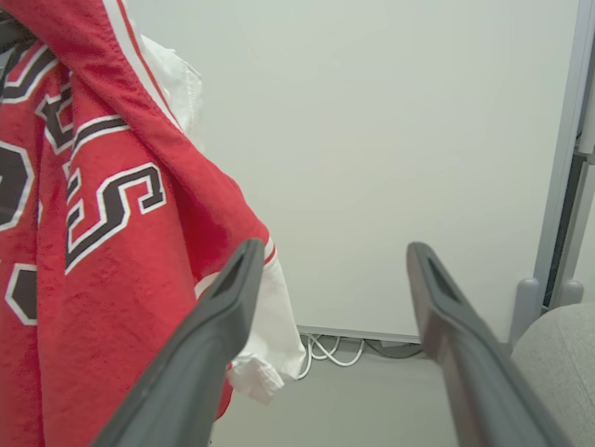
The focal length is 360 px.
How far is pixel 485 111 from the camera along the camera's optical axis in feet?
1.951

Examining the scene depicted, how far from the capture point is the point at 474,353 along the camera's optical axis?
6.7cm

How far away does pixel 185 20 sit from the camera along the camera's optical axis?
0.696m

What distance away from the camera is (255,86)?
699 mm

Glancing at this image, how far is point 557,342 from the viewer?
1.234 ft

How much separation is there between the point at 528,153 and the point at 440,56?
0.229 meters

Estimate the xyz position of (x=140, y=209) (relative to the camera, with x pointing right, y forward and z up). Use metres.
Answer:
(-0.072, 0.174, 0.006)

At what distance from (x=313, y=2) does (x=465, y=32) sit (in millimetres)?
260

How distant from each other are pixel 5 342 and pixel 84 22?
0.150 m

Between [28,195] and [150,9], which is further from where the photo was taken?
[150,9]

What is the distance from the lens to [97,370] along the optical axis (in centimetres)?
16.2

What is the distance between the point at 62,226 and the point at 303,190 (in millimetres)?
586

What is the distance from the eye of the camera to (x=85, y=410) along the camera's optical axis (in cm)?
15.9

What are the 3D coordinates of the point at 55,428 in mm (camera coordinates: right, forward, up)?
(-104, 160, -88)

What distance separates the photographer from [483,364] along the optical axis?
64mm

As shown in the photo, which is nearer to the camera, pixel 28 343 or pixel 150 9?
pixel 28 343

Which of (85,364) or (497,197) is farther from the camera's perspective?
(497,197)

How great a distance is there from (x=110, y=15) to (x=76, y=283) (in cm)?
12.3

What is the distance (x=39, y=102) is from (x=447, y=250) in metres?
0.678

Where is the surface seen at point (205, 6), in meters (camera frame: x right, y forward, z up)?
(-0.166, 0.675, 0.393)

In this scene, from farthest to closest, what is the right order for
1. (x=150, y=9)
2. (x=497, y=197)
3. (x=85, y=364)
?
(x=150, y=9) > (x=497, y=197) > (x=85, y=364)

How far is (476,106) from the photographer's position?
0.596 metres

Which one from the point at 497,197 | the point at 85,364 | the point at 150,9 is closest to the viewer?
the point at 85,364
